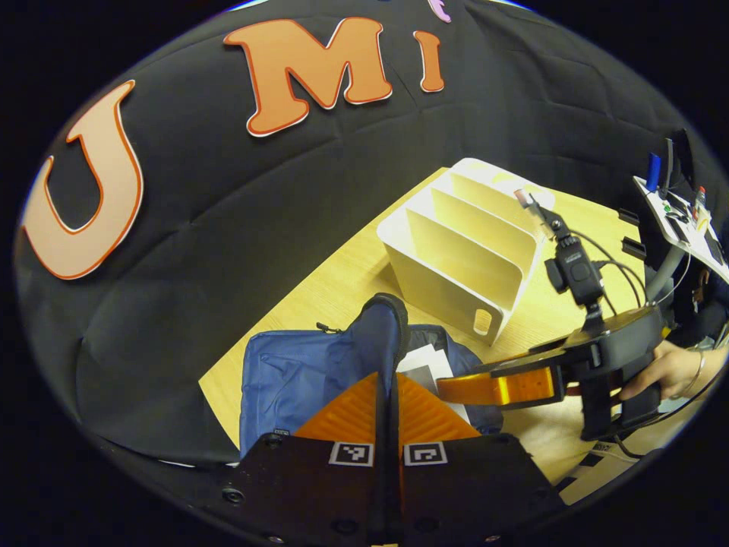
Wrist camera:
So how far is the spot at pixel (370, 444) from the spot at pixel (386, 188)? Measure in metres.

0.67

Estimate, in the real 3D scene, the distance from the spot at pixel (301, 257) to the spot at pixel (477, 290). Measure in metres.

0.39

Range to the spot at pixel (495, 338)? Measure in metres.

0.34

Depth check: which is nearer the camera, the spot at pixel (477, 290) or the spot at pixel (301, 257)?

spot at pixel (477, 290)

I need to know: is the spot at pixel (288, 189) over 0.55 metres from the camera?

no

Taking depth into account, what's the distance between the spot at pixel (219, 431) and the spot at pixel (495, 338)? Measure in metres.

0.69

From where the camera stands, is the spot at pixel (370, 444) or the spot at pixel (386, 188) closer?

spot at pixel (370, 444)

